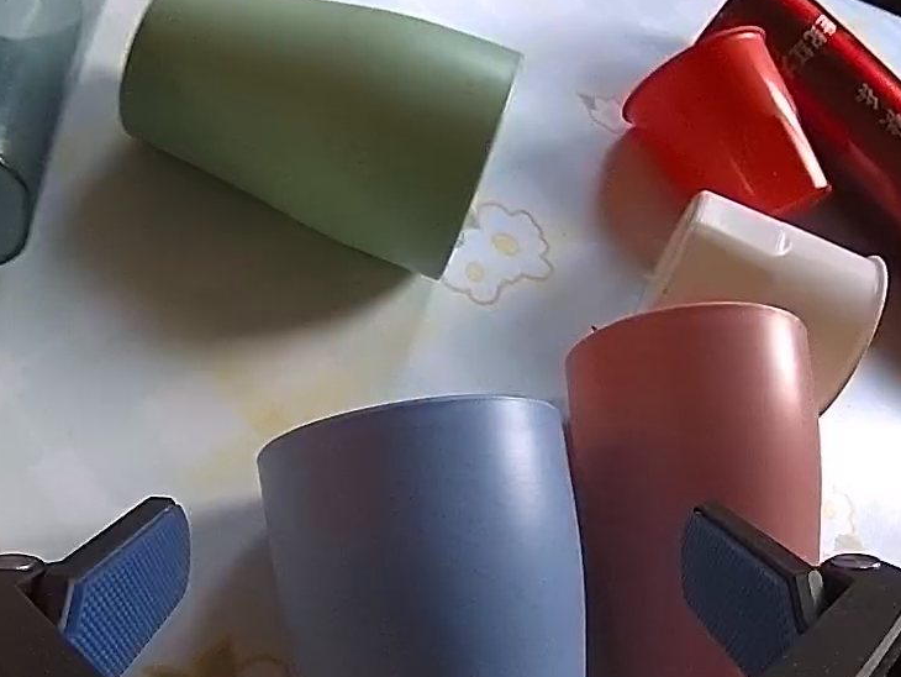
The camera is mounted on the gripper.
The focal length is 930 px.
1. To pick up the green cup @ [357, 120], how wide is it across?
About 60 mm.
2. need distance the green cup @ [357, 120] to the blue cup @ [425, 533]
About 117 mm.
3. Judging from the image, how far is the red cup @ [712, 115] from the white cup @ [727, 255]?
About 70 mm.
